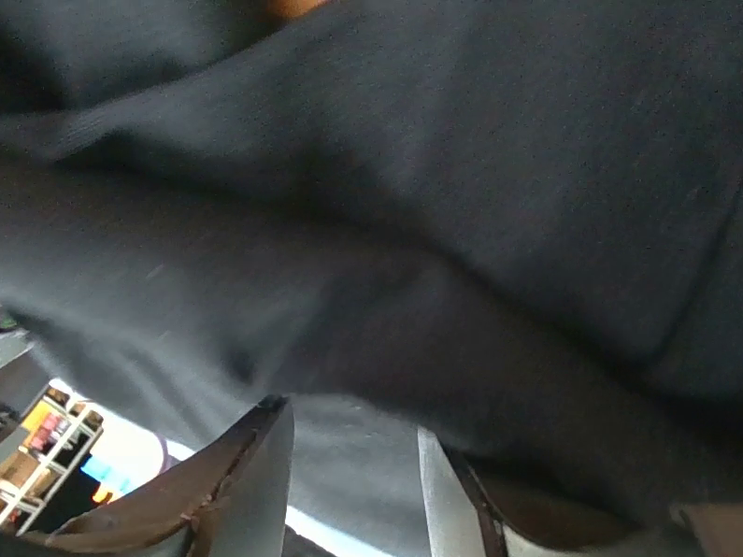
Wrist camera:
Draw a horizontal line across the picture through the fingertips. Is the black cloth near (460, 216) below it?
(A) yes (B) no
B
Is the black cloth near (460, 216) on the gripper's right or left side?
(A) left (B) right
B
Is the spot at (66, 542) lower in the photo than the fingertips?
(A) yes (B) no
A
